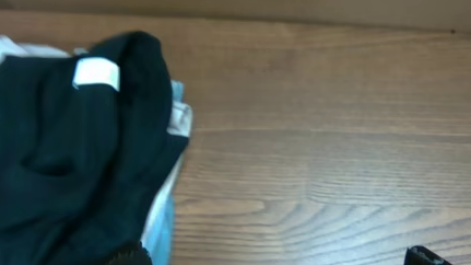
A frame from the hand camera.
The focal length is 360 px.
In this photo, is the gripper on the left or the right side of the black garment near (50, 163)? right
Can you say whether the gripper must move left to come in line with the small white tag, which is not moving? yes
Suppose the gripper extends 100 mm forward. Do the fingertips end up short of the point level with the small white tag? yes
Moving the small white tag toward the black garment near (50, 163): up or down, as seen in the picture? down
